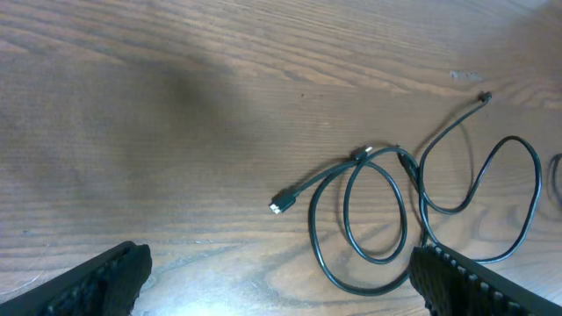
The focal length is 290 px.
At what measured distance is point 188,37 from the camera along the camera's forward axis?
30.1 centimetres

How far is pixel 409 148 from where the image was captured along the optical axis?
1.290ft

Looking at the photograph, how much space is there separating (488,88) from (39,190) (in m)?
0.65

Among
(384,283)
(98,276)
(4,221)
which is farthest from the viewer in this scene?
(384,283)

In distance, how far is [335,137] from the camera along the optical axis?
34.8 cm

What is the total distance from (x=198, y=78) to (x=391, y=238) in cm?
28.9

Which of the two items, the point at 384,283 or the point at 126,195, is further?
the point at 384,283

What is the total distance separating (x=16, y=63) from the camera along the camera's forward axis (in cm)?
23.5

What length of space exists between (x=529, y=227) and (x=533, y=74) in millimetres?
332

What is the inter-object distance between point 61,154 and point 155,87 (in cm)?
9.9

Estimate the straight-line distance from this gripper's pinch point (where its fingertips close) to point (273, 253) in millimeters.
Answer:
201

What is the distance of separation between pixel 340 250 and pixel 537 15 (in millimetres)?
754

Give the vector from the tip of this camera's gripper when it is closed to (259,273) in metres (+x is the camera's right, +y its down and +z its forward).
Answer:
(-0.022, 0.078, 0.181)

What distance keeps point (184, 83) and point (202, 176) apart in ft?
0.32

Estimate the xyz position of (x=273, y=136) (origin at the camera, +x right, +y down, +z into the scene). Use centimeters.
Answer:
(-1.0, -2.4, 31.5)

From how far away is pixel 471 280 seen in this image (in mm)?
70

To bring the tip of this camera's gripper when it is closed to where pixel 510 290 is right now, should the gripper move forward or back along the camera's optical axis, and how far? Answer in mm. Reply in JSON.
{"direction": "back", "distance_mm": 29}

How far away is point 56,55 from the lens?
0.25 metres

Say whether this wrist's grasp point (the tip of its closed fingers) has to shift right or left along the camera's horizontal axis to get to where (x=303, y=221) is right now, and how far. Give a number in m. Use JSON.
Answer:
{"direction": "right", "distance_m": 0.023}

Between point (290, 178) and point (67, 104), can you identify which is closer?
point (67, 104)

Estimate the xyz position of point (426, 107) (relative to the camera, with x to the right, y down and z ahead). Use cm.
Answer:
(21.5, -7.6, 42.6)

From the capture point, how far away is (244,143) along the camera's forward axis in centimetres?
30.0

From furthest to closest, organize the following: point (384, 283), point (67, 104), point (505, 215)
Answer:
point (505, 215)
point (384, 283)
point (67, 104)

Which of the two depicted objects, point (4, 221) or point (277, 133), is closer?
point (4, 221)

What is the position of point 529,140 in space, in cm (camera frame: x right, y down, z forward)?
(45.7, -3.2, 52.2)

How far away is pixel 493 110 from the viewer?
0.49 metres

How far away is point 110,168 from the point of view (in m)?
0.25
